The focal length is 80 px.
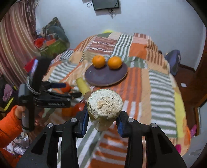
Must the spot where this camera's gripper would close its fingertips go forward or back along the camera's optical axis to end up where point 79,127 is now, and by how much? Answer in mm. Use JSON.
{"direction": "back", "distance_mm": 61}

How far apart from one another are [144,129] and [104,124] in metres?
0.045

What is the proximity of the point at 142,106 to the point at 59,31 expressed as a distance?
173.8cm

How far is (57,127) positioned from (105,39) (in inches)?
23.85

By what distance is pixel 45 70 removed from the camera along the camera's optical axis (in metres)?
0.122

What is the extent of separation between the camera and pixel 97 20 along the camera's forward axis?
39.50 inches

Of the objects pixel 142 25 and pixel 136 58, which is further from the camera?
pixel 142 25

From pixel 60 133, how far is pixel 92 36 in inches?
27.68

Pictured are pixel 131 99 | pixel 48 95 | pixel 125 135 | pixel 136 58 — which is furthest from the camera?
pixel 136 58

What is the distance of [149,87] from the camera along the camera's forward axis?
25.1cm

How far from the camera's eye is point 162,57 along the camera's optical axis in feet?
1.211

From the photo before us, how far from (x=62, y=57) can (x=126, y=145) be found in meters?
1.092

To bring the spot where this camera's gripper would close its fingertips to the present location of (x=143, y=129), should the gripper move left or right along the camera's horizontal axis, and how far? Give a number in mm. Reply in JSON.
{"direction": "right", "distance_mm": 40}

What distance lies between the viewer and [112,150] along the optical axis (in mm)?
142

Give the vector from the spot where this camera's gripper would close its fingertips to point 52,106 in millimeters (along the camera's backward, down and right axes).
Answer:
(-7, 6, -99)

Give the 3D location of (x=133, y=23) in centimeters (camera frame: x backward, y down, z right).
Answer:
(-88.2, -96.8, 49.8)

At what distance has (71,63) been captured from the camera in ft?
1.607

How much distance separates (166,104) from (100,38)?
59.4cm

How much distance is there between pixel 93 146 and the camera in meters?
0.148

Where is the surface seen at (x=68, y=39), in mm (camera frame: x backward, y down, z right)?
(-1401, -978, -691)

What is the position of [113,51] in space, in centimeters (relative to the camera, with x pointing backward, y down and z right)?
(-48.2, -22.6, 7.8)

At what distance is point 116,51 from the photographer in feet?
1.542

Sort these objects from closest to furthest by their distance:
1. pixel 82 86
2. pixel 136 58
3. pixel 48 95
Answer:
pixel 48 95
pixel 82 86
pixel 136 58

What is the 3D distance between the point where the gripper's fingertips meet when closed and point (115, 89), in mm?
157

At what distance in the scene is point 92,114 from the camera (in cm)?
7.3

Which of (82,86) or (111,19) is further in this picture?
(111,19)
